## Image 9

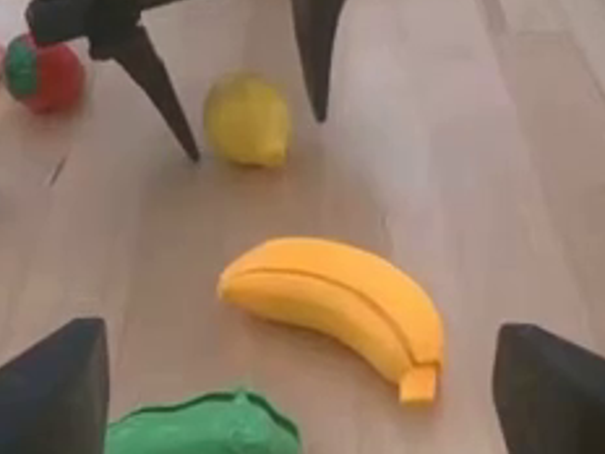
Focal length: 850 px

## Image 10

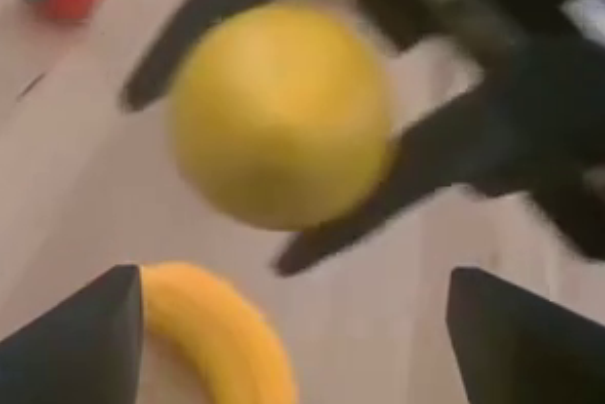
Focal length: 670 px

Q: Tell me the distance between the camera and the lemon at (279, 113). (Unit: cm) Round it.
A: 11
